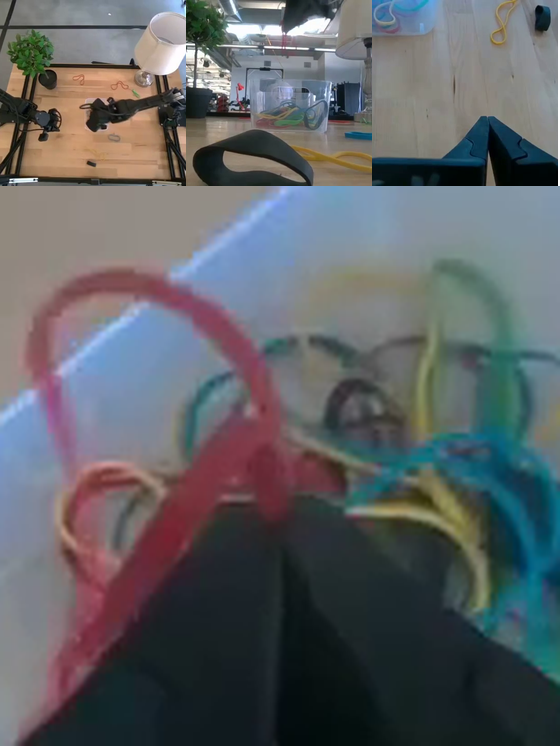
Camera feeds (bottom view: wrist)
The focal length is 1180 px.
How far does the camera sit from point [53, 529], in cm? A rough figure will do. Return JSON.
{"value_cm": 29}

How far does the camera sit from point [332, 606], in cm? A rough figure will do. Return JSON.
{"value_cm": 8}

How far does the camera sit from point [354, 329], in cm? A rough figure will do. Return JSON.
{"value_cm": 31}

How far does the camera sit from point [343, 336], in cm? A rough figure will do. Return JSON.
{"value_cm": 31}

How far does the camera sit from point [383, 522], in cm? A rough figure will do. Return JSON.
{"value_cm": 26}

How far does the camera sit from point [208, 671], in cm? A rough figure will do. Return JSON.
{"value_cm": 7}

